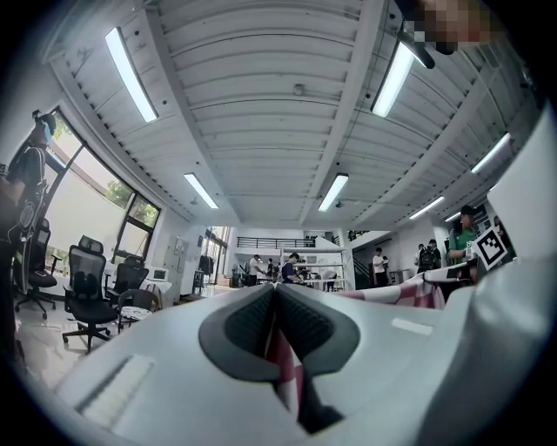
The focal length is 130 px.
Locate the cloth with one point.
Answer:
[282,353]

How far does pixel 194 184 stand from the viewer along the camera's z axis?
6.938 feet

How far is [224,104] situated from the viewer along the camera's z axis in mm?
1254

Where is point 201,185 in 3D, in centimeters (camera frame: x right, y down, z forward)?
(-131.9, -61.7, 218.8)

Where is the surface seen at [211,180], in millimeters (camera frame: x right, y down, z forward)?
(-1209, -747, 2383)

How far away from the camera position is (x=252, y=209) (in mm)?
3769

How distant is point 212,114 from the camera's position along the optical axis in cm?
135.5

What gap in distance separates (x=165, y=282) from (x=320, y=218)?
445.7cm

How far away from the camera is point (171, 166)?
84.72 inches

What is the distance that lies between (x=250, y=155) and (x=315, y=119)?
3.717 feet

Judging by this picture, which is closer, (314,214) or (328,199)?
(328,199)

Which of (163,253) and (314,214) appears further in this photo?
(314,214)

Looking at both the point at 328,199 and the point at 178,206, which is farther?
the point at 178,206

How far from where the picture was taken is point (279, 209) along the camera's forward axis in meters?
3.714

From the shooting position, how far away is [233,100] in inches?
47.79

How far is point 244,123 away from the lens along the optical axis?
4.940 ft

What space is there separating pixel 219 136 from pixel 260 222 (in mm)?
3007

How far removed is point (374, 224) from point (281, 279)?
4047 mm
